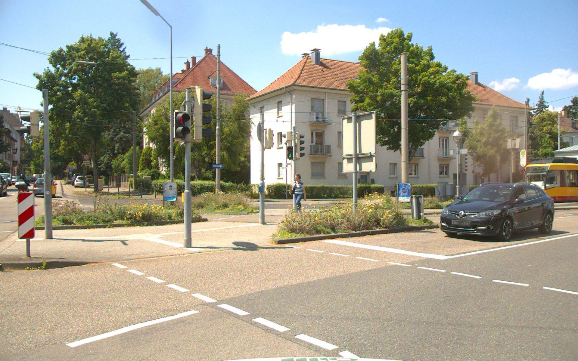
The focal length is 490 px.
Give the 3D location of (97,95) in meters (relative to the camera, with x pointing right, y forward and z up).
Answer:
(-17.38, 43.04, 6.93)

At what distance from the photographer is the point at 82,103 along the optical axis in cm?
3950

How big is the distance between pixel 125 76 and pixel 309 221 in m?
33.2

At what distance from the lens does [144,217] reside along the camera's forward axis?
594 inches

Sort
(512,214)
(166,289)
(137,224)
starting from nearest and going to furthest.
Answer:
1. (166,289)
2. (512,214)
3. (137,224)

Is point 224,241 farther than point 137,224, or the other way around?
point 137,224

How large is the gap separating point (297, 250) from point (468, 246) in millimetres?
4035

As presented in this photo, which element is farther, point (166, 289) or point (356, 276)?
point (356, 276)

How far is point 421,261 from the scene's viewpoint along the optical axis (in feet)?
29.6

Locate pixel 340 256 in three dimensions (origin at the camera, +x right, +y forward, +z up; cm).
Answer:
(92, 954, -148)

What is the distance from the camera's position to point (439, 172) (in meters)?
54.1

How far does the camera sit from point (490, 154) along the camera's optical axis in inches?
1559

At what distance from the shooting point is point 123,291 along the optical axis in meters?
6.44

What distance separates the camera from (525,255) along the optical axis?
997cm

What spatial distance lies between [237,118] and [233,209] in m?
19.6

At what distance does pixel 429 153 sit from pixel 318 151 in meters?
14.8

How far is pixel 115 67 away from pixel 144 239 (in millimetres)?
33931

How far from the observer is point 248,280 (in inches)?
287

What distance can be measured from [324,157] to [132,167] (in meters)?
26.3

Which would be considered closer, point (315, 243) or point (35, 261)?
point (35, 261)

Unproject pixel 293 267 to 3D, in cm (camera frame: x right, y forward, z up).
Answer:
(-1, 840, -148)

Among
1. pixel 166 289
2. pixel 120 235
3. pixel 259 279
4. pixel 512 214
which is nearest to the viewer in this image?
pixel 166 289

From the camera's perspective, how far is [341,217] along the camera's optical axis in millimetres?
13792
